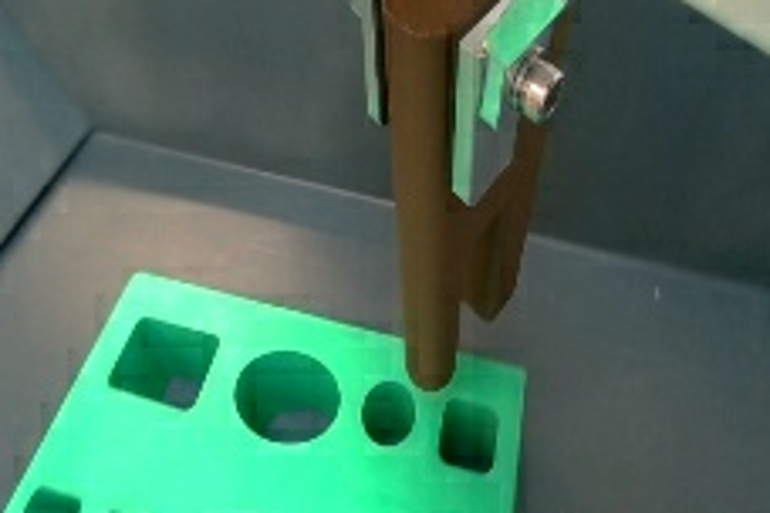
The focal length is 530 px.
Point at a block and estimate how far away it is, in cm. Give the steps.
Pixel: (204, 440)
Endpoints: (31, 468), (513, 509)
Apparent size = sqrt((513 - 31)^2 + (509 - 468)^2) = 484 px
Real size ≈ 22.8 cm
Depth = focal length * real size / apparent size = 530 * 22.8 / 484 = 25.0 cm
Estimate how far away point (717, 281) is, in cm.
34.4
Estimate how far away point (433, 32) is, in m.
0.112
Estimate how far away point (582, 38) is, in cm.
30.4
